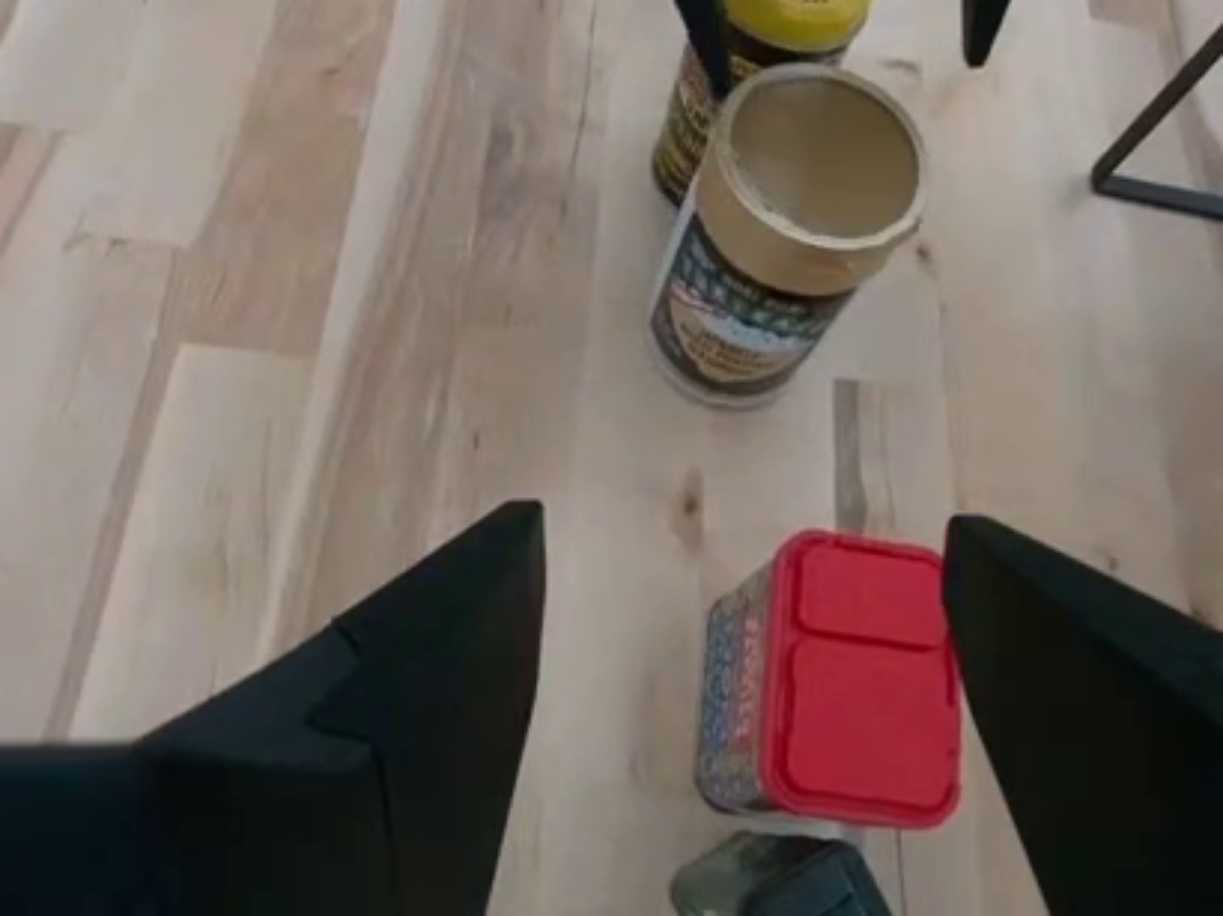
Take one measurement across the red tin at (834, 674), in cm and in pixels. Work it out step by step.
Actual size: about 6.5 cm
Endpoints: (825, 817), (843, 534)
Size in the image = sqrt((843 - 825)^2 + (817 - 534)^2) = 284 px
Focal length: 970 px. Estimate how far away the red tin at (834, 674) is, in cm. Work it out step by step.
Distance from the camera = focal length * actual size / size in the image = 970 * 6.5 / 284 = 22.2 cm
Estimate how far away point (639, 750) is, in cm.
29.0
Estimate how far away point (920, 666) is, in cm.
23.1
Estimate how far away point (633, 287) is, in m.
0.352
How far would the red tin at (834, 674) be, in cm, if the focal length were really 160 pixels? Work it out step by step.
Distance from the camera = focal length * actual size / size in the image = 160 * 6.5 / 284 = 3.7 cm
